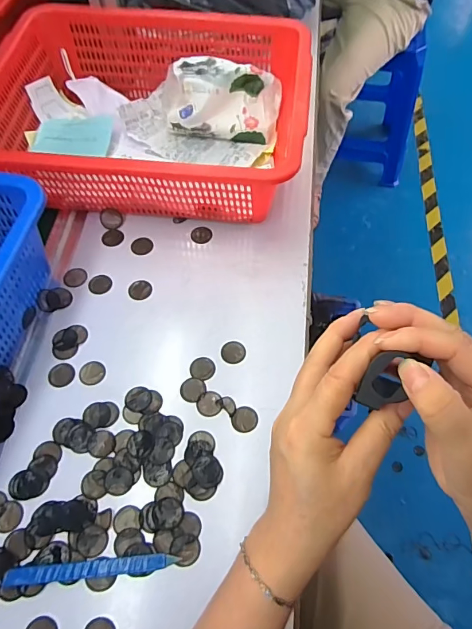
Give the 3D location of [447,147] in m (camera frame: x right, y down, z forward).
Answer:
(0.835, -0.656, 1.659)

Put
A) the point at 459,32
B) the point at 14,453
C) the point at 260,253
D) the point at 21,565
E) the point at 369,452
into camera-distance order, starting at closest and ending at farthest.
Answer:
the point at 369,452
the point at 21,565
the point at 14,453
the point at 260,253
the point at 459,32

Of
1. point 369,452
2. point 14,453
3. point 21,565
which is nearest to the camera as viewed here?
point 369,452

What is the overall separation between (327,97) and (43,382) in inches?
40.60

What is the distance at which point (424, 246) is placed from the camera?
55.65 inches

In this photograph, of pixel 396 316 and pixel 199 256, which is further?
pixel 199 256

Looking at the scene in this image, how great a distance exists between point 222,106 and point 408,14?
881 mm

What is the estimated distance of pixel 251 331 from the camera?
1.614 feet

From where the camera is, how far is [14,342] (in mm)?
477

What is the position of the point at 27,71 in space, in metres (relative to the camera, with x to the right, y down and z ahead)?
(-0.276, -0.321, 0.614)

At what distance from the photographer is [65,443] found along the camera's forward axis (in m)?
0.432

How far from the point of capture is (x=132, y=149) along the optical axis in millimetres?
597

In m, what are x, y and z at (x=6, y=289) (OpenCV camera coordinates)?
(-0.223, -0.022, 0.436)

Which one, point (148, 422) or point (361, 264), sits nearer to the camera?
point (148, 422)

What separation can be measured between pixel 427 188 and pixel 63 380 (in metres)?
1.499

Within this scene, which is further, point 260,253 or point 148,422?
point 260,253

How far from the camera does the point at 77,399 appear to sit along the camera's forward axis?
1.500 feet

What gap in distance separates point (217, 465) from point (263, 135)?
0.445 m

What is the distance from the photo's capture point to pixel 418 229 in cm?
144.7

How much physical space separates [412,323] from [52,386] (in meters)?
0.380

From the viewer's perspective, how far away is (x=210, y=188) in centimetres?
52.9

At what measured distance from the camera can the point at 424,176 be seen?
1590 mm

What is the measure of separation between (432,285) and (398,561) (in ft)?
2.672
